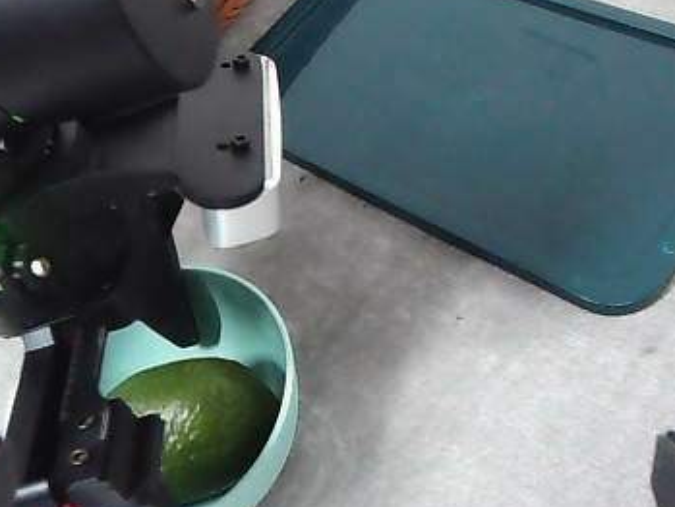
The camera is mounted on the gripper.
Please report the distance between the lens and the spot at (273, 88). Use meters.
0.270
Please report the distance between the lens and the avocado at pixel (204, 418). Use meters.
0.327
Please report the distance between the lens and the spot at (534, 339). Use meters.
0.378
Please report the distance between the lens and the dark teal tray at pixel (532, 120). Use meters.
0.440
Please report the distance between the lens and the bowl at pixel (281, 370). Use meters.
0.363
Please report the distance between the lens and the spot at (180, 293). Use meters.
0.322
